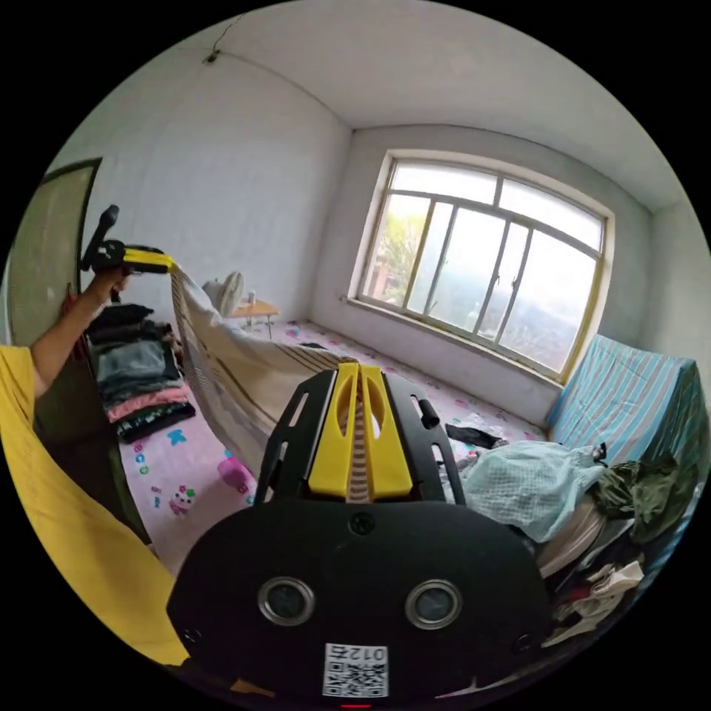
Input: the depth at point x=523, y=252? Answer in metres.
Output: roughly 1.52 m
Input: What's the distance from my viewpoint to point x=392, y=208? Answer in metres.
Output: roughly 2.15 m
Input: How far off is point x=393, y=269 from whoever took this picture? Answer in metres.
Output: roughly 2.37 m
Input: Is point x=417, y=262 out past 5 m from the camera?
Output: nope
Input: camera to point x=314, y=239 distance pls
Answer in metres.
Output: roughly 2.40 m
